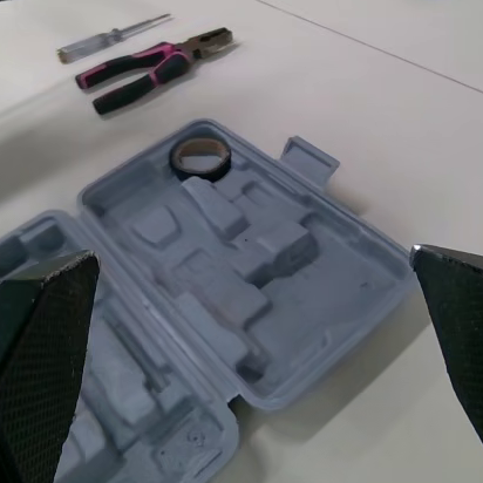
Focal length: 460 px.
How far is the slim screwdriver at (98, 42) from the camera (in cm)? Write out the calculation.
Physical size: about 13.2 cm
Endpoints: (59, 58), (170, 15)
Apparent size = sqrt((170 - 59)^2 + (58 - 15)^2) = 119 px
Distance = focal length * physical size / apparent size = 460 * 13.2 / 119 = 51.0 cm
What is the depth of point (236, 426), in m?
0.20
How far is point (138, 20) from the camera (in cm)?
51.3
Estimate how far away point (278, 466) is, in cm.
20.6
